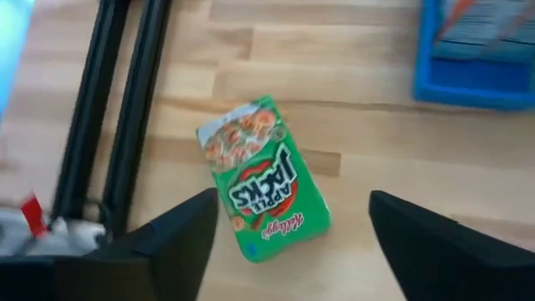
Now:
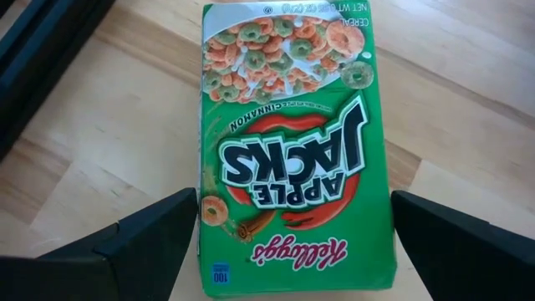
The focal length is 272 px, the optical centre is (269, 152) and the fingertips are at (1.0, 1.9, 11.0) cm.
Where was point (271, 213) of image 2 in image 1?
[263, 213]
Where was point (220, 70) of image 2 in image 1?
[215, 158]
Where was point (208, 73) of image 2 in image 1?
[210, 161]
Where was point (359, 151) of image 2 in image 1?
[291, 169]
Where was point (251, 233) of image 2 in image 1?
[258, 226]
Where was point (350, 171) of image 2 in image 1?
[291, 180]
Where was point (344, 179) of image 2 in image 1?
[290, 185]
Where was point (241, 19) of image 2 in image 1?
[215, 129]
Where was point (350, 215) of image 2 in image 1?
[298, 200]
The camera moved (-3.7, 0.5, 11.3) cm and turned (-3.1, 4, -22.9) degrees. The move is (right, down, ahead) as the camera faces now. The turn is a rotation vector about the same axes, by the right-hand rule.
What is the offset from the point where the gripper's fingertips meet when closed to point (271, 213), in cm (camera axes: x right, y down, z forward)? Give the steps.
Same point in image 1: (263, 213)
Lens distortion: small
With the camera's turn undone = (263, 213) rotated by (3.1, -4, 22.9) degrees = (224, 188)
Shift in x = 224 - 271 = -47 px
Pixels from centre = 224 - 269 = -45 px
Depth = (focal length × move right - pixels from centre × move ahead) / shift = (272 × (-3.7) - (-45) × 11.3) / (-47) = (-1006.4 - (-508.5)) / (-47) = -497.9 / (-47) = 10.6 cm
Right of the camera = (x - centre x) × depth / focal length = (271 - 269) × 10.6 / 272 = 0.1 cm
Down from the camera = (y - centre y) × depth / focal length = (213 - 152) × 10.6 / 272 = 2.4 cm
Offset = (right, down, depth) - fingertips = (0.1, 2.4, 10.6) - (1.0, 1.9, 11.0) = (-0.9, 0.5, -0.4) cm
Between the fingers? yes
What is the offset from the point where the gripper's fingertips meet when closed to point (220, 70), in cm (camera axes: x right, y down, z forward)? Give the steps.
Same point in image 1: (215, 158)
Lens distortion: small
With the camera's turn undone = (215, 158) rotated by (3.1, -4, 22.9) degrees = (200, 118)
Shift in y = 118 - 70 = 48 px
Pixels from centre = 118 - 152 = -34 px
Depth = (focal length × move down - pixels from centre × move ahead) / shift = (272 × 0.5 - (-34) × 11.3) / 48 = (136 - (-384.2)) / 48 = 520.2 / 48 = 10.8 cm
Right of the camera = (x - centre x) × depth / focal length = (220 - 269) × 10.8 / 272 = -1.9 cm
Down from the camera = (y - centre y) × depth / focal length = (70 - 152) × 10.8 / 272 = -3.3 cm
Offset = (right, down, depth) - fingertips = (-1.9, -3.3, 10.8) - (1.0, 1.9, 11.0) = (-2.9, -5.2, -0.2) cm
Between the fingers? no
